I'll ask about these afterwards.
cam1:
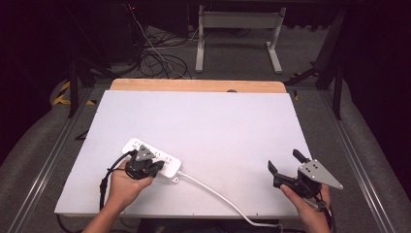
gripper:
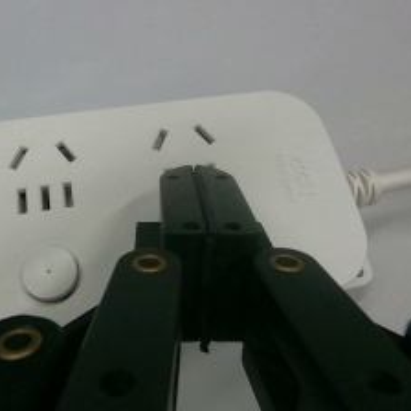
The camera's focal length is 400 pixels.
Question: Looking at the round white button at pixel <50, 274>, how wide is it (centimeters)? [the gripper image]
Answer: 1.4

